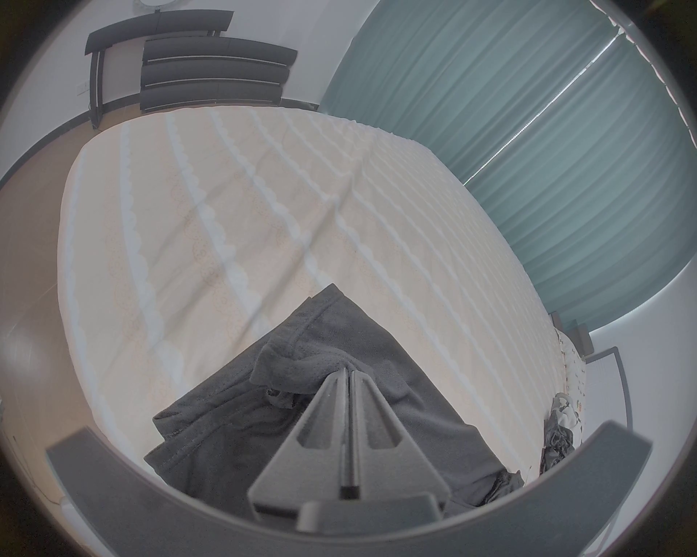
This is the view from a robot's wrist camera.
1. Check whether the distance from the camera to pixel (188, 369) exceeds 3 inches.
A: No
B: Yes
B
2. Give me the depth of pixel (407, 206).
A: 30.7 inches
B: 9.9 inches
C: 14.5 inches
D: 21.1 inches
C
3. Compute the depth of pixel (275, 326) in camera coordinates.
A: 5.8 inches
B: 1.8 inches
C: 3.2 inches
A
